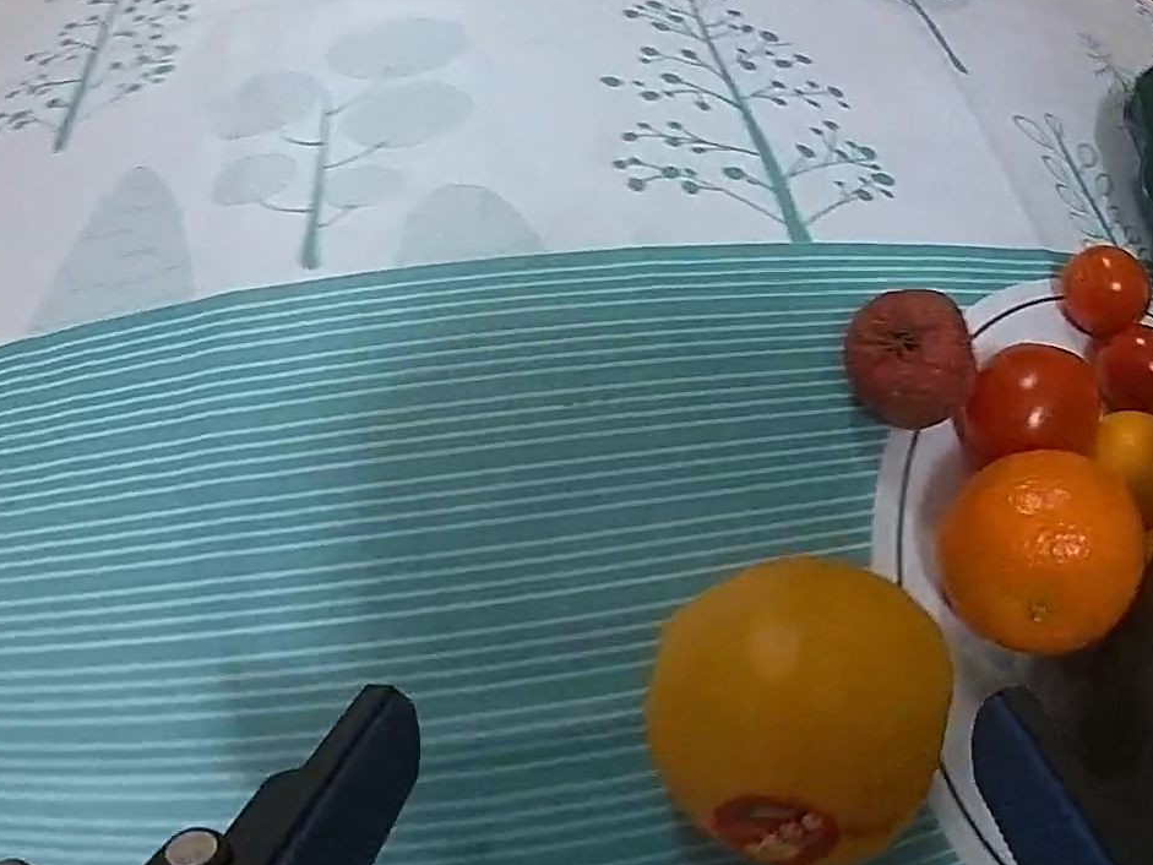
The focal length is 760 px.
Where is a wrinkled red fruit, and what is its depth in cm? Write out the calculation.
Pixel: (906, 349)
Edge pixels: (895, 290), (923, 428)
Span in the image = √((923 - 895)² + (428 - 290)²) = 141 px
True span ≈ 3.2 cm
Distance = focal length × true span / span in the image = 760 × 3.2 / 141 = 17.2 cm
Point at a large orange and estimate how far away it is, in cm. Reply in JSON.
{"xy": [1042, 549], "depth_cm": 13.4}
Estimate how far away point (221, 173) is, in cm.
16.7
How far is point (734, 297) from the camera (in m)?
0.182
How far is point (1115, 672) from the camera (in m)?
0.131
